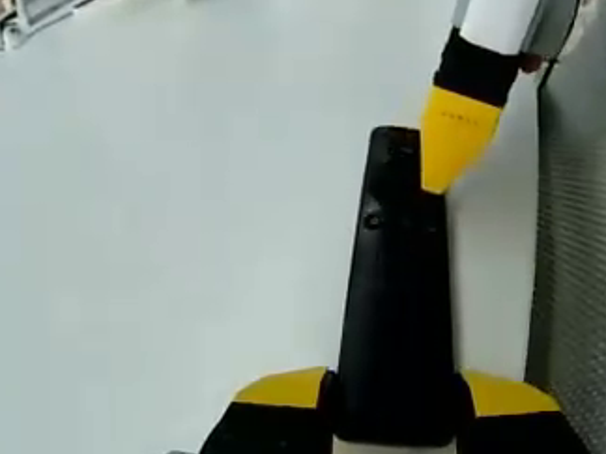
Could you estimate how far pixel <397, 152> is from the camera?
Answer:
178 millimeters
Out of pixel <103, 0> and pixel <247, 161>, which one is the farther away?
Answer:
pixel <103, 0>
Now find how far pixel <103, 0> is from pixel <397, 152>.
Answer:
825 millimeters
